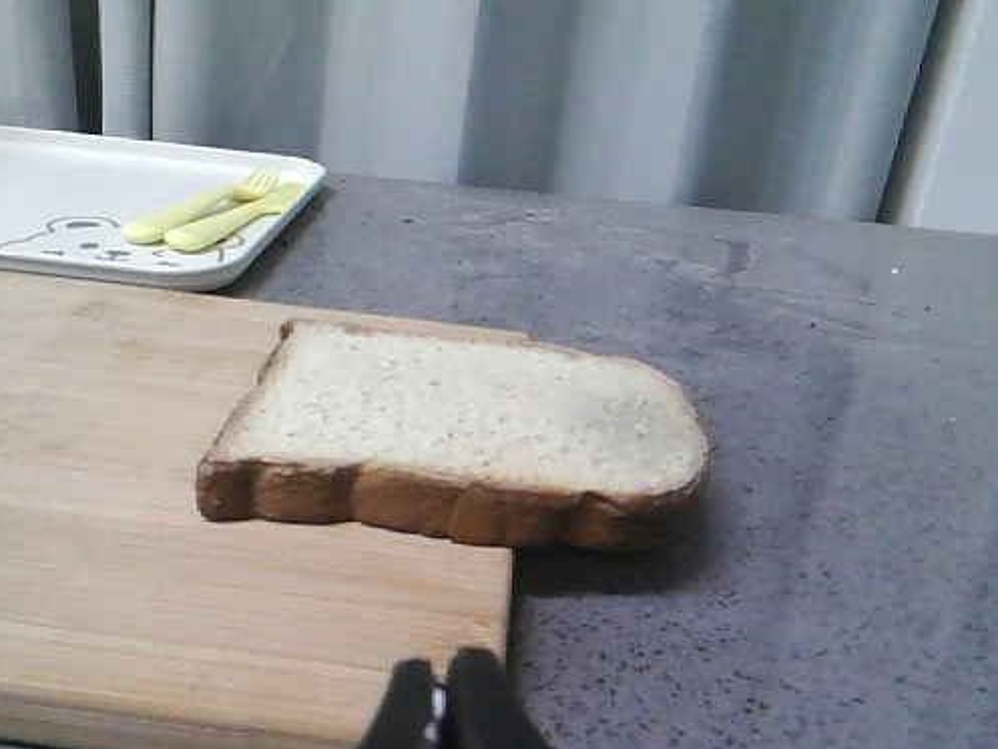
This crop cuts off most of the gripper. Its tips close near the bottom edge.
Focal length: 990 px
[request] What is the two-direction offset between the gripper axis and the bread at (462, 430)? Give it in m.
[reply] 0.004 right / 0.022 down
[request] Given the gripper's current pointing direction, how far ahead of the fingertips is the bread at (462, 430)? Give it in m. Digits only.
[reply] 0.173
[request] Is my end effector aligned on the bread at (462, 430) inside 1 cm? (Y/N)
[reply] N.
